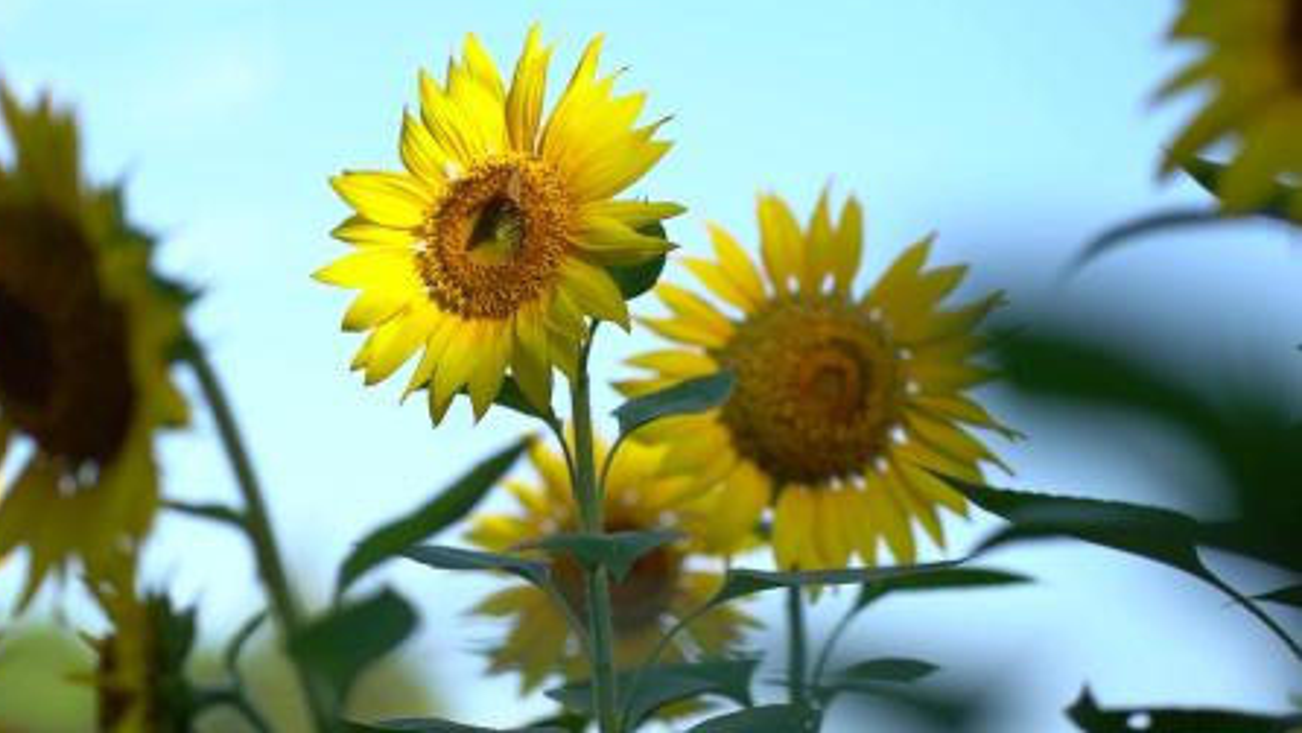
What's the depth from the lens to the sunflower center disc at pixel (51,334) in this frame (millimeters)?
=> 995 mm
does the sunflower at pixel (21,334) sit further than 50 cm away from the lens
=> yes
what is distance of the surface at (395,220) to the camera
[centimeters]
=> 111.0 cm
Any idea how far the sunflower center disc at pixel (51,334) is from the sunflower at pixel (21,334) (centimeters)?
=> 2.6 cm
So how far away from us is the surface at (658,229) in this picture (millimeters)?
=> 1082 mm
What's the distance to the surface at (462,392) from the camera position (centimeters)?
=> 109.2 cm
